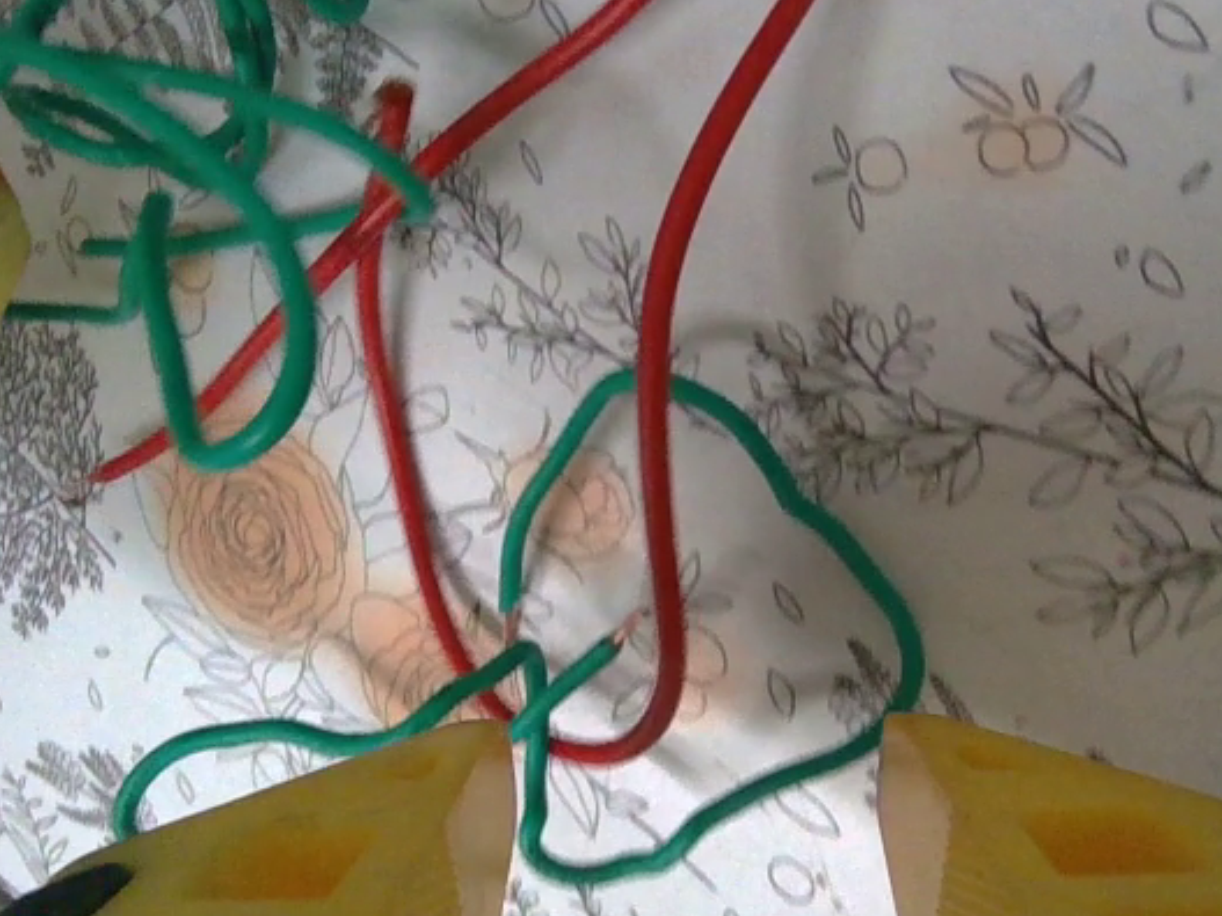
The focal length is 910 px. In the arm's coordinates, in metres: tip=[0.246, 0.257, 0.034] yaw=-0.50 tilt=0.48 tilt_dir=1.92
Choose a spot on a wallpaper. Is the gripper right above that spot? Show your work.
Wallpaper: at (1053, 288)
Spot straight below the gripper: (760, 677)
Gap right in the picture ≈ 0.033 m
Gap up in the picture ≈ 0.048 m
Picture right, in the arm's axes = (cos(yaw), sin(yaw)) = (cos(-0.50), sin(-0.50)) = (0.878, -0.479)
Picture up, in the arm's axes = (-sin(yaw), cos(yaw)) = (0.479, 0.878)
Move = gap right * picture right + gap up * picture up = 0.033 * (0.878, -0.479) + 0.048 * (0.479, 0.878) = (0.052, 0.026) m
New position = tip + move = (0.246, 0.257) + (0.052, 0.026) = (0.298, 0.283) m
Distance to move = sqrt(0.052^2 + 0.026^2) = 0.058 m
Lined up (within 0.02 m)? 0.058 >= 0.02, so no
